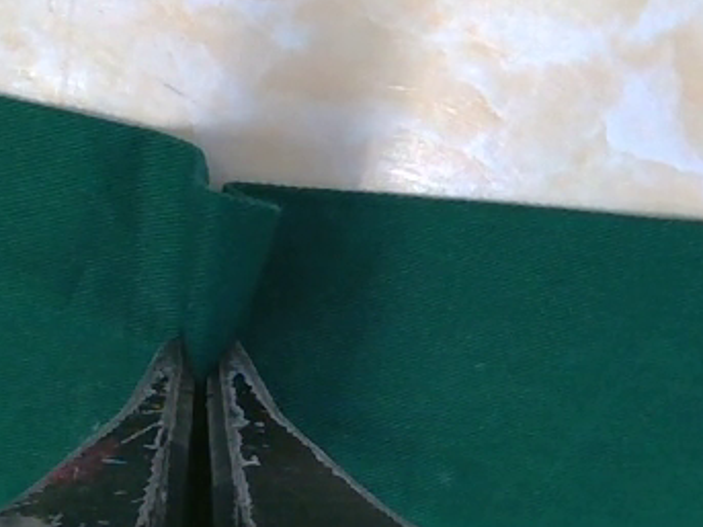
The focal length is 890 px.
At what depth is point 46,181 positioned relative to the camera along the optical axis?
0.135 meters

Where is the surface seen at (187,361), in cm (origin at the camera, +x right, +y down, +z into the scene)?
(-2.6, 1.5, 13.6)

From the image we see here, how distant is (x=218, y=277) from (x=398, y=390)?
3.6 centimetres

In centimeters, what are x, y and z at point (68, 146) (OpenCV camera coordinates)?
(-4.5, -1.8, 13.4)

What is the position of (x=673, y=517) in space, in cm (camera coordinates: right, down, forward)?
(5.4, 4.3, 16.0)

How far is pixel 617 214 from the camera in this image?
0.487 ft

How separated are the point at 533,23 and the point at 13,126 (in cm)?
8.3

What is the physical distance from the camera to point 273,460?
92mm

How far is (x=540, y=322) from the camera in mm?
149

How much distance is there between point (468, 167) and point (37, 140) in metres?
0.069

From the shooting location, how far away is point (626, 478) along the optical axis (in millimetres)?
158

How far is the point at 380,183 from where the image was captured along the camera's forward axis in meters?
0.144

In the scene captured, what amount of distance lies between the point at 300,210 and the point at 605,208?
0.163 ft

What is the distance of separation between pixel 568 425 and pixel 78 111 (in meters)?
0.095

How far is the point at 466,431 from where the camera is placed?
0.153 metres

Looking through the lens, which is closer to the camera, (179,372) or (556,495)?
(179,372)

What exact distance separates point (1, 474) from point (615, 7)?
0.412 feet

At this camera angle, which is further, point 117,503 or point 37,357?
point 37,357

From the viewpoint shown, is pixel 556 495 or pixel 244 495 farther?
pixel 556 495

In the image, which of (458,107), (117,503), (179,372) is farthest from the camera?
(458,107)

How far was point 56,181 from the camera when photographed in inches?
5.31

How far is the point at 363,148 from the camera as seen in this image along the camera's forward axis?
143 millimetres

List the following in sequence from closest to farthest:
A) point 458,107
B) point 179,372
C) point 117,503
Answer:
point 117,503 → point 179,372 → point 458,107
